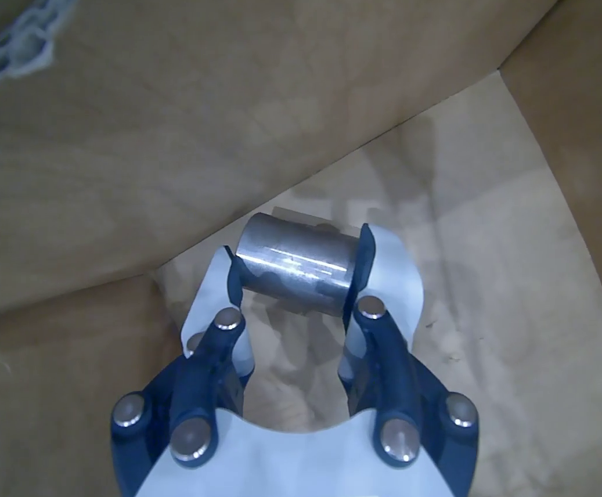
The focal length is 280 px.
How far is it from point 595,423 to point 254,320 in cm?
19.8

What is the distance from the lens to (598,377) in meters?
0.133

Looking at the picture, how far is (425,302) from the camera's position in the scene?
14.8 cm

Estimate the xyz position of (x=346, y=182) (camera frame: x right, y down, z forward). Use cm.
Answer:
(2.5, -3.5, 15.6)

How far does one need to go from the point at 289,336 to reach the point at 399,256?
0.097 meters

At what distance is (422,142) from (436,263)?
66 mm

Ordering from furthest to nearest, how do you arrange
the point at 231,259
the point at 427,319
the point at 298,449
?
the point at 427,319 → the point at 231,259 → the point at 298,449

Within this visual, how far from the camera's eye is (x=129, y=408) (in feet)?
0.231

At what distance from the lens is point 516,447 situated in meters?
0.146

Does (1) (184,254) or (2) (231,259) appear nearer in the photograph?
(2) (231,259)

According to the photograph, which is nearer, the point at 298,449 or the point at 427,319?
the point at 298,449

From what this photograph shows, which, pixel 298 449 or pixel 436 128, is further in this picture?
pixel 436 128

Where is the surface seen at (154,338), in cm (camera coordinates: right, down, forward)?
(-8.9, 5.6, 17.3)

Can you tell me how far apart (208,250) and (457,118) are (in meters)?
0.164

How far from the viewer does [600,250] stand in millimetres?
127

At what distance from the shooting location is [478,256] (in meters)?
0.140

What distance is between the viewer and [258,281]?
0.117 metres

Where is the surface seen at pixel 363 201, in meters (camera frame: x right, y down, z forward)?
(0.034, -0.025, 0.155)

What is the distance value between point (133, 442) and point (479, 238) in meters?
0.158

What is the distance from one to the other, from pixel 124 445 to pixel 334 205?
0.129 m

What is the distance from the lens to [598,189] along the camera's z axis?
0.121m

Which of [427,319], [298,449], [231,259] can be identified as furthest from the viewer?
[427,319]

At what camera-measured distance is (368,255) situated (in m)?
0.103
